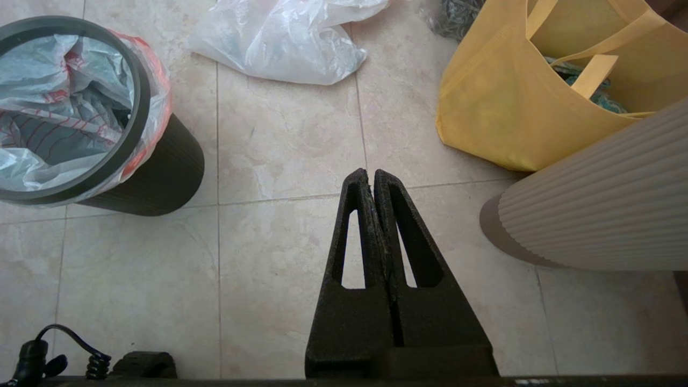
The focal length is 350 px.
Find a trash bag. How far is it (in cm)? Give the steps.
Pixel: (278, 39)
Edge pixels: (187, 42), (352, 42)
Span in pixels = 352 − 187 = 165 px
Physical span ≈ 34.0 cm
Depth = focal length × physical span / span in pixels = 350 × 34.0 / 165 = 72.1 cm
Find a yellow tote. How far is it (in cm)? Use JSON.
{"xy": [519, 119], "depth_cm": 52.9}
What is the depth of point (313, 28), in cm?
64.9
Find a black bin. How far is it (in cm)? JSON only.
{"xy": [163, 183], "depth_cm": 57.9}
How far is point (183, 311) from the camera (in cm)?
64.4
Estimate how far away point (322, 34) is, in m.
0.659
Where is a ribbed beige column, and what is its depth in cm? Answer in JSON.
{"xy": [593, 214], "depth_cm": 39.4}
